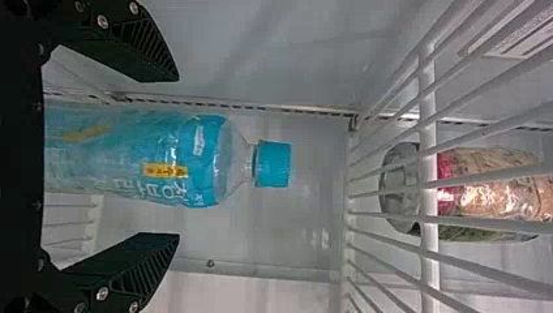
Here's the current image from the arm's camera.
Q: To widen the gap between the cap at pixel [273, 151] and the blue-capped bottle at pixel [175, 159] by moving only the blue-capped bottle at pixel [175, 159], should it be shoved right or left in the image?
A: left
Q: Which direction should a lid resting on the blue-capped bottle at pixel [175, 159] be shifted in the image to cover the cap at pixel [273, 151] instead, left or right?
A: right
